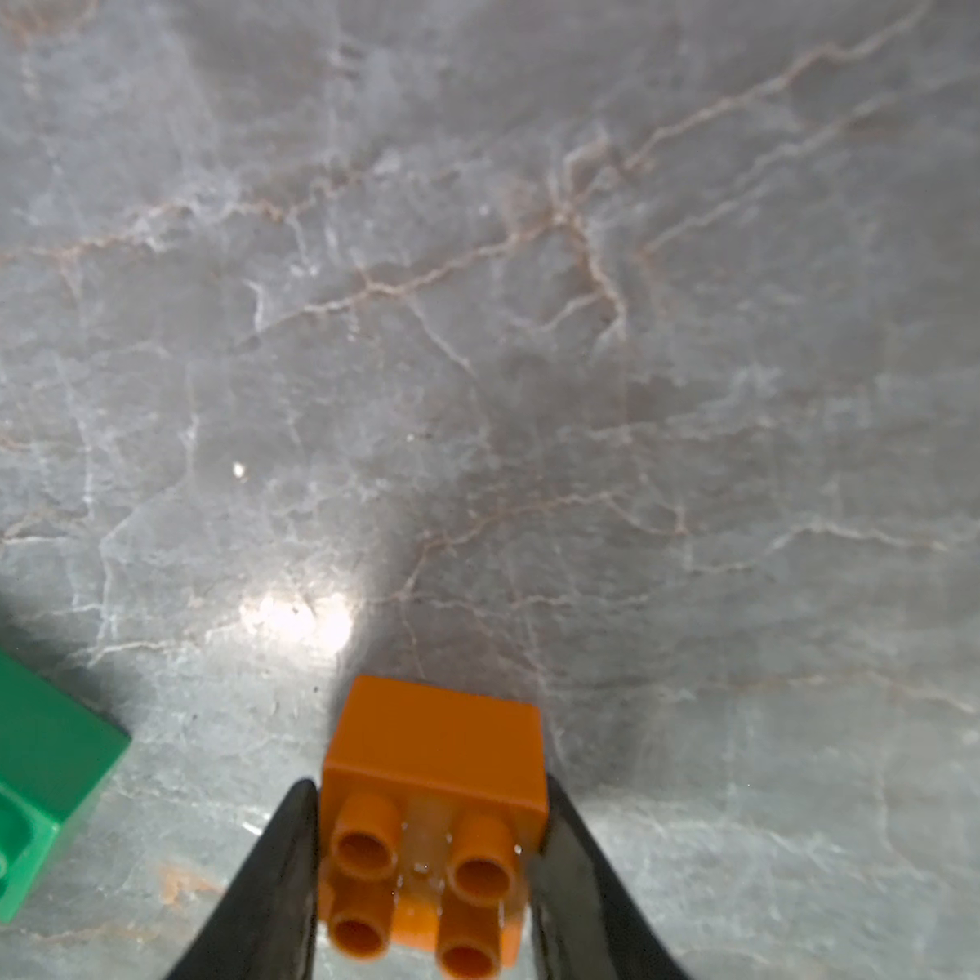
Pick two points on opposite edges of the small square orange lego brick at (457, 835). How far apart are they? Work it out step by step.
Actual size ~ 3.2 cm
Endpoints: (321, 810), (536, 850)
Apparent size = sqrt((536 - 321)**2 + (850 - 810)**2) = 219 px
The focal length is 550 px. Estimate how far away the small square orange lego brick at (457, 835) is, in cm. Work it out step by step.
Distance from the camera = focal length * actual size / apparent size = 550 * 3.2 / 219 = 8.0 cm
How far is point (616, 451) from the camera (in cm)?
7.6
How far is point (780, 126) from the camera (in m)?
0.06
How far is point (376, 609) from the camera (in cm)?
9.0
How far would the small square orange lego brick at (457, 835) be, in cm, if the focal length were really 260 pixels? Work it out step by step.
Distance from the camera = focal length * actual size / apparent size = 260 * 3.2 / 219 = 3.8 cm
